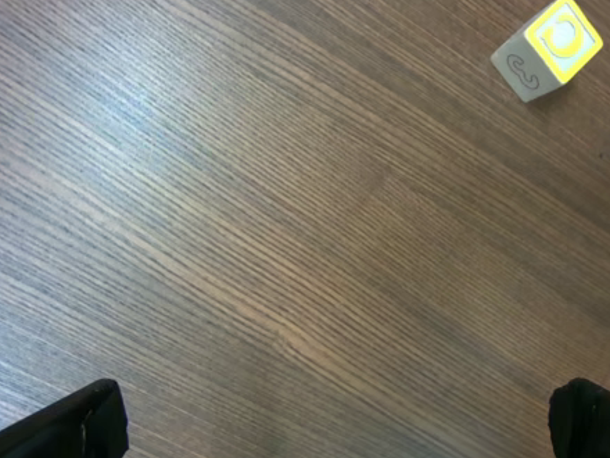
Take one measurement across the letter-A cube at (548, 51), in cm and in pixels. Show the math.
Actual size ≈ 3.1 cm
Endpoints: (527, 24), (570, 78)
Size in pixels = √((570 - 527)² + (78 - 24)²) = 69 px
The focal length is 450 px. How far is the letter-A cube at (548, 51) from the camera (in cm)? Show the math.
Depth = focal length × actual size / size in pixels = 450 × 3.1 / 69 = 20.2 cm
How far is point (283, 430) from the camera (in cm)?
21.1
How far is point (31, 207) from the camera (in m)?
0.189
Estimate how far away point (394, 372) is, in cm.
22.0
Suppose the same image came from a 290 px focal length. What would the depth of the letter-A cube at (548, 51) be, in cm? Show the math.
Depth = focal length × actual size / size in pixels = 290 × 3.1 / 69 = 13.0 cm
